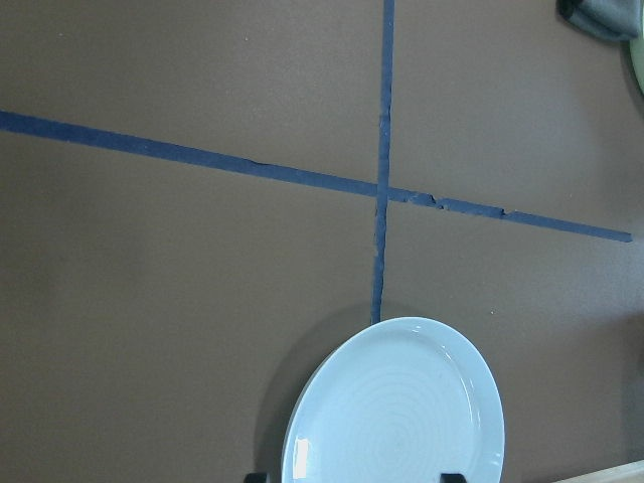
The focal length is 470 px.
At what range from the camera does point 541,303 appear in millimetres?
419

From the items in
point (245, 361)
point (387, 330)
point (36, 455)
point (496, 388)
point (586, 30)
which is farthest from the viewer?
point (586, 30)

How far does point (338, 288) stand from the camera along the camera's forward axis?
32.2 centimetres

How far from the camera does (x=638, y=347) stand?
486 mm

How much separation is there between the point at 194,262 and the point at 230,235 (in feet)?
0.090

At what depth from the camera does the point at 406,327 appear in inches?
12.98

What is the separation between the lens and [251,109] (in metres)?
0.299

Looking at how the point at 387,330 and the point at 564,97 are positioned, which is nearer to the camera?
the point at 387,330

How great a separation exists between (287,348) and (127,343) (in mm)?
97

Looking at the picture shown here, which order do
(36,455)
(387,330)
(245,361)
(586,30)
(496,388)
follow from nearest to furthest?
(36,455) → (245,361) → (387,330) → (496,388) → (586,30)

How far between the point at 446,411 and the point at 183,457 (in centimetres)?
19.4

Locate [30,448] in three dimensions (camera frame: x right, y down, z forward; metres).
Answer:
(-0.147, 0.103, 0.234)

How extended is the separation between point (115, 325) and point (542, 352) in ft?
1.159

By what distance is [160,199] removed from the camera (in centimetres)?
26.9

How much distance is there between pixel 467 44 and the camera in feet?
1.287

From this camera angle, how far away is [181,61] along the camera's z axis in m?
0.280

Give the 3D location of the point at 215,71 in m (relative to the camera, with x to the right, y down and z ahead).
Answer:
(-0.066, -0.106, 0.289)

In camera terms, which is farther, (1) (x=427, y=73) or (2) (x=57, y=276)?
(1) (x=427, y=73)

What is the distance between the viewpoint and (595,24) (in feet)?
1.543

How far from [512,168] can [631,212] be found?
0.603 feet

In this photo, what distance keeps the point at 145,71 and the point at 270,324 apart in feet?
0.552

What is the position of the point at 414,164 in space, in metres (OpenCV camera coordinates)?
(0.071, -0.061, 0.358)

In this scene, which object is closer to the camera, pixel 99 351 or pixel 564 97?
pixel 99 351
